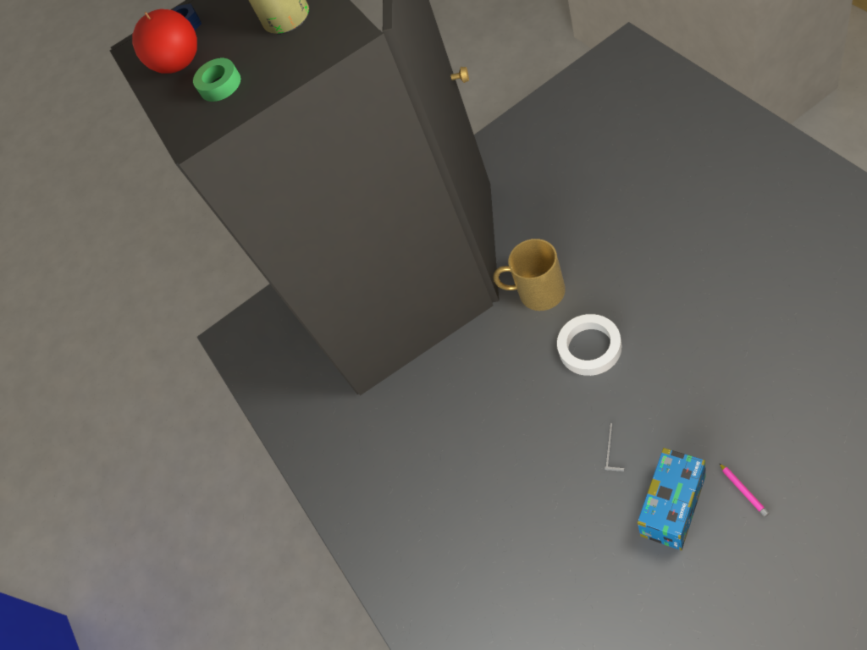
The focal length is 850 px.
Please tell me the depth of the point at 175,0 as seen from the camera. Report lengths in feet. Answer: 12.5
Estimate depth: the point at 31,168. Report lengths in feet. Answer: 11.4
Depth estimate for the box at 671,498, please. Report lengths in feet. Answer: 4.1
